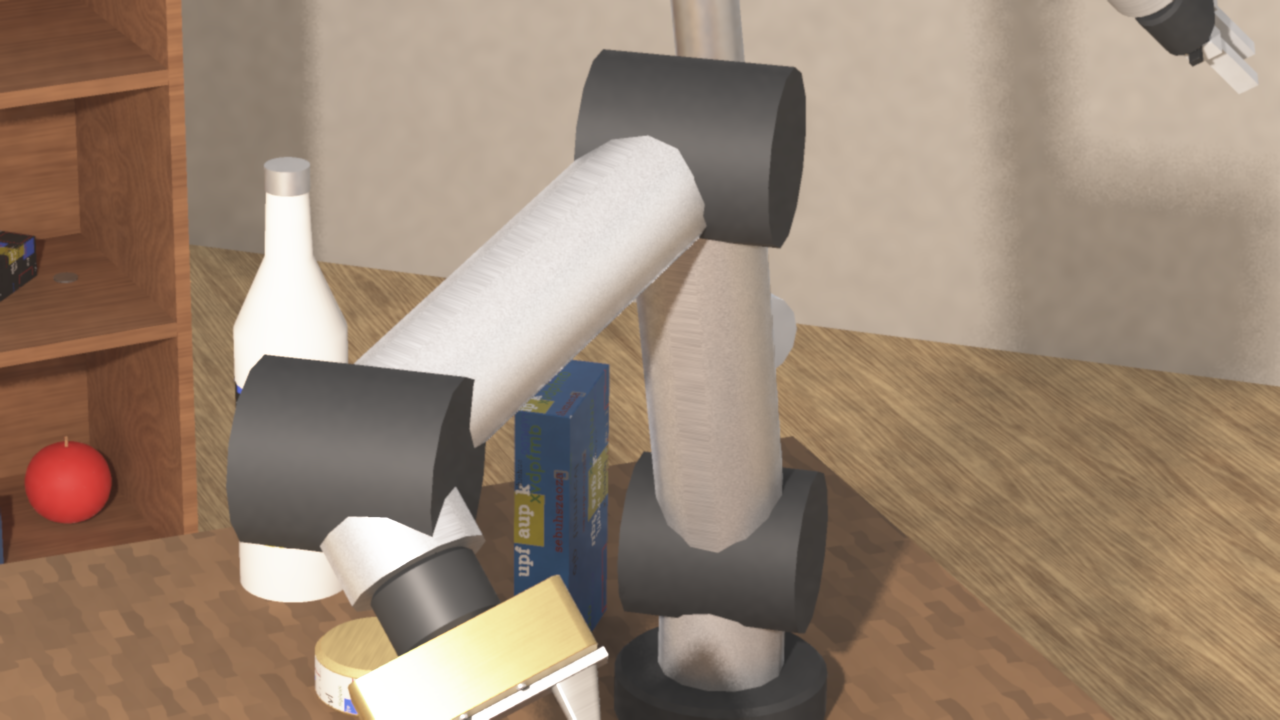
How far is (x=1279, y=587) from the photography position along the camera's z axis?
165.62 inches

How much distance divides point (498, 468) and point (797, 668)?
6.750ft

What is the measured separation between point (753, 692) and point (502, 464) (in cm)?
209.6

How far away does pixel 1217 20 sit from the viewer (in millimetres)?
2834

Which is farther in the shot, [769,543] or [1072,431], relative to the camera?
[1072,431]

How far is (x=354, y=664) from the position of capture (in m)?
2.42

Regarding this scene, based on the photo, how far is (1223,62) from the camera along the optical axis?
2.83 m

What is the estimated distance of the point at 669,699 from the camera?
93.97 inches

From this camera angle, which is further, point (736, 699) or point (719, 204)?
point (736, 699)

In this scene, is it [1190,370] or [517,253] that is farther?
[1190,370]

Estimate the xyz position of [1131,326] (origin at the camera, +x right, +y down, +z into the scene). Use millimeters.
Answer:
(614, -42, 4762)

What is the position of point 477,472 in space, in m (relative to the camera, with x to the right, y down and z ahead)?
(-0.088, 0.061, 2.064)

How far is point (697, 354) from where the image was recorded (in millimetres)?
2237

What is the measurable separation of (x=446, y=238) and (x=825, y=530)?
2615mm

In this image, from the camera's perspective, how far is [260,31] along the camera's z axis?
4.98 m

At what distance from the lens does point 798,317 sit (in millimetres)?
4895

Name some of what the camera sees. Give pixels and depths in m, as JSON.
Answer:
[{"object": "box", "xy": [564, 486], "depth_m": 2.446}]

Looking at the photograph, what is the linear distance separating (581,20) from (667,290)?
8.713ft
